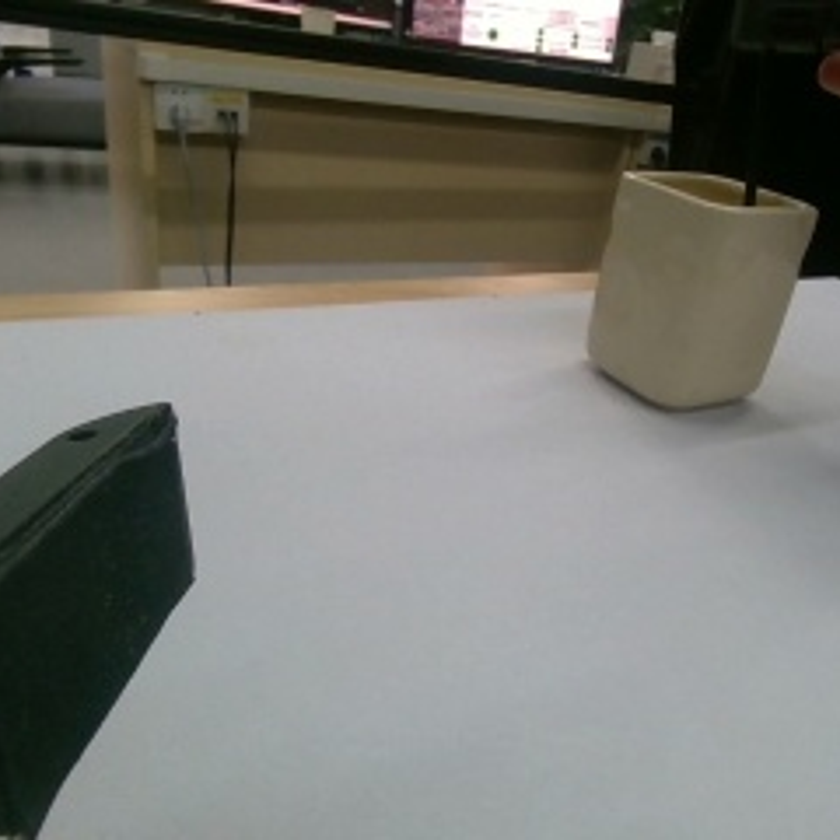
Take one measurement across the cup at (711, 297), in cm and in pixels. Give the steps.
Actual size ≈ 9.5 cm
Edge pixels: (603, 265), (781, 318)
Size in pixels = sqrt((781 - 603)^2 + (318 - 265)^2) = 186 px
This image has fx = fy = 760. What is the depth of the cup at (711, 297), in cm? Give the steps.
Depth = focal length * actual size / size in pixels = 760 * 9.5 / 186 = 38.8 cm
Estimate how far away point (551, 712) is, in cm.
20.8
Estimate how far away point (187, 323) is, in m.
0.405
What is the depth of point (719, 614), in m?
0.257
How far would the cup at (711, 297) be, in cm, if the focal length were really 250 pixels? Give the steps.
Depth = focal length * actual size / size in pixels = 250 * 9.5 / 186 = 12.8 cm
